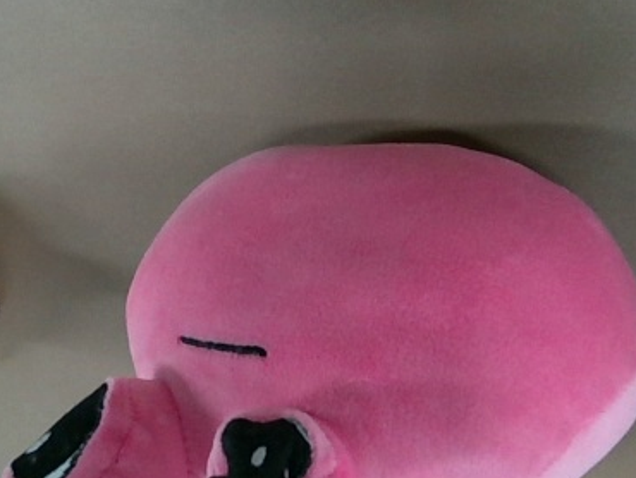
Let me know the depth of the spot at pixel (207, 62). Approximately 30.8 cm.
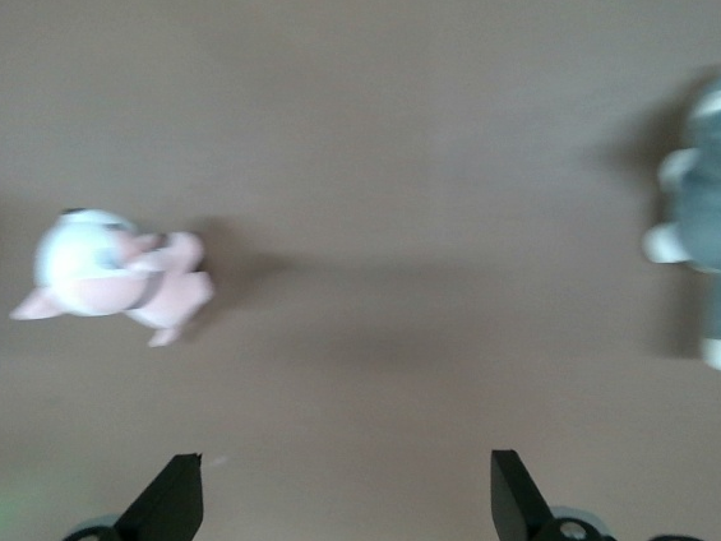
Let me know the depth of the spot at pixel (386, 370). Approximately 60.0 cm.
